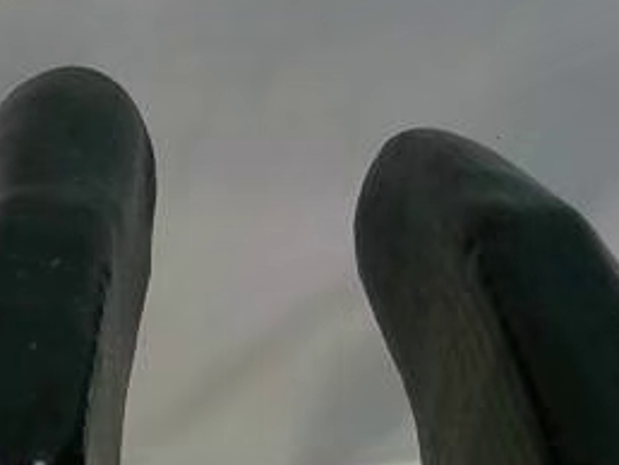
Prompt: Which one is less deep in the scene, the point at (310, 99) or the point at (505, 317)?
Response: point at (505, 317)

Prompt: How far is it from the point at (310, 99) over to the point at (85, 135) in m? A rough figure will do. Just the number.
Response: 0.29

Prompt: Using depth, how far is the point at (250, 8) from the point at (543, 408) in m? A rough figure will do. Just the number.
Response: 0.27

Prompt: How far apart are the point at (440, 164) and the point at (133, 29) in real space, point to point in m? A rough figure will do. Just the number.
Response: 0.24

